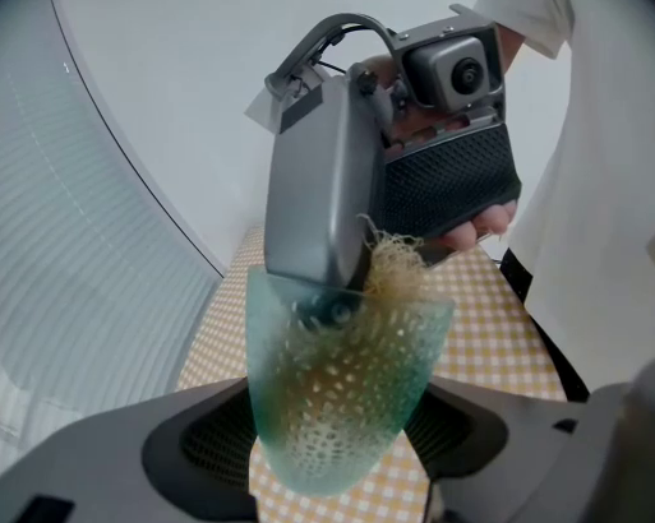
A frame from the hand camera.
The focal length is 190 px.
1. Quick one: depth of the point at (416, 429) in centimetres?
About 7.9 centimetres
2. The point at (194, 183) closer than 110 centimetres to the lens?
Yes
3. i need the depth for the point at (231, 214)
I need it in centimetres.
About 62.2 centimetres
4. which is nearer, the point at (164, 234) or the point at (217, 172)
The point at (164, 234)
